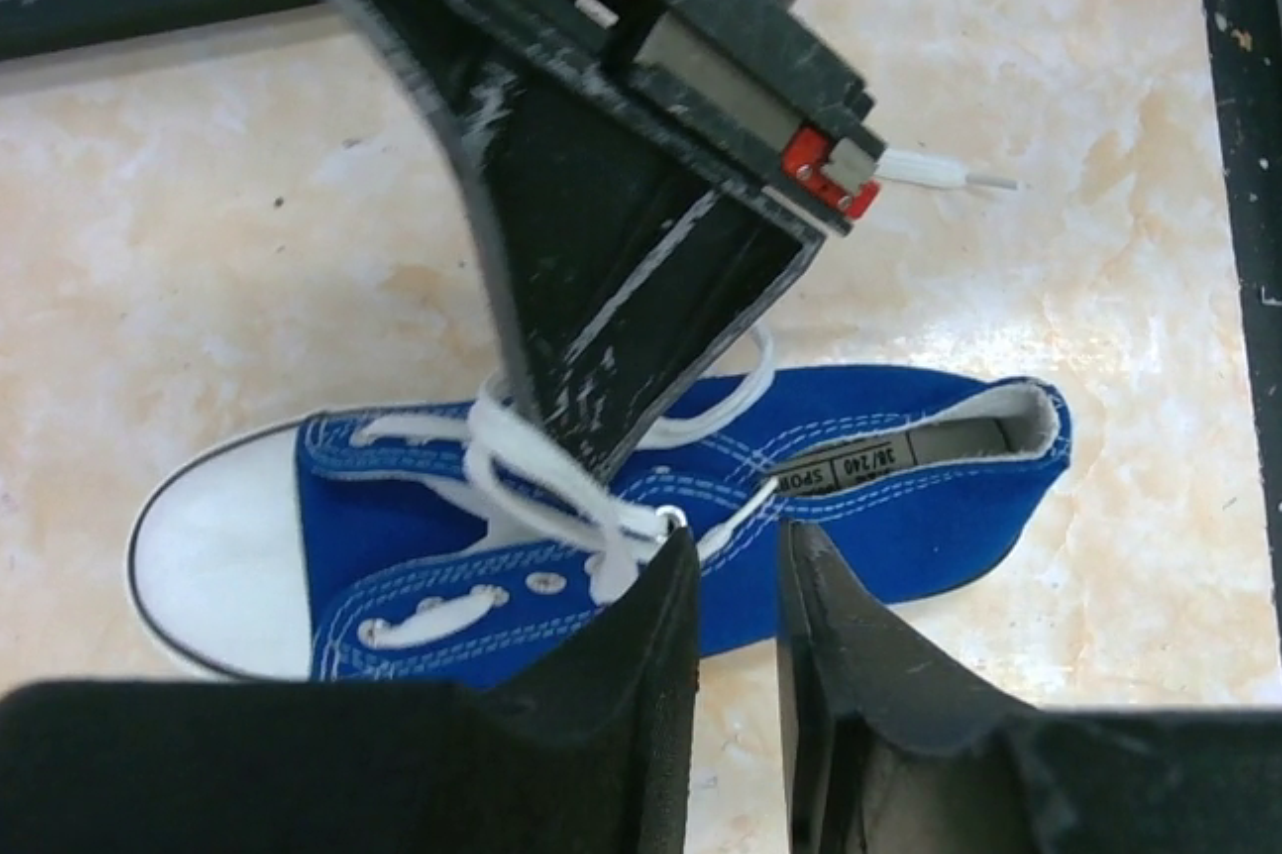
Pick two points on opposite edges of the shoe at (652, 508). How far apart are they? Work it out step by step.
Actual size ≈ 24.0 cm
Endpoints: (138, 605), (1069, 430)
Size in the image = √((1069 − 138)² + (605 − 430)²) = 947 px
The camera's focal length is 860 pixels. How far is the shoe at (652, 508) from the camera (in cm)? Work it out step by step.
Depth = focal length × actual size / size in the image = 860 × 24.0 / 947 = 21.8 cm
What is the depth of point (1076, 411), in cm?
27.8
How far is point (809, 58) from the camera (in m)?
0.131
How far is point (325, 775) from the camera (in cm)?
3.4
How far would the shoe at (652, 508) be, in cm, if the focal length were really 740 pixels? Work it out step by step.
Depth = focal length × actual size / size in the image = 740 × 24.0 / 947 = 18.8 cm
